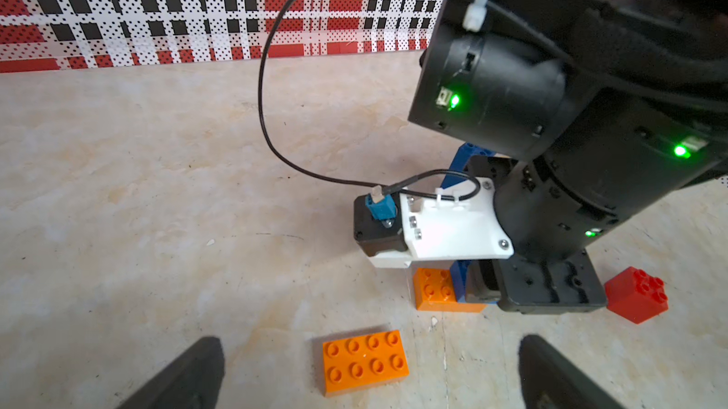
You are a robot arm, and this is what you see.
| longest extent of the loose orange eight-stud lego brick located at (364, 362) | 6.3 centimetres. |
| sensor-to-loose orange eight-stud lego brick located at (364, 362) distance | 23.3 centimetres. |
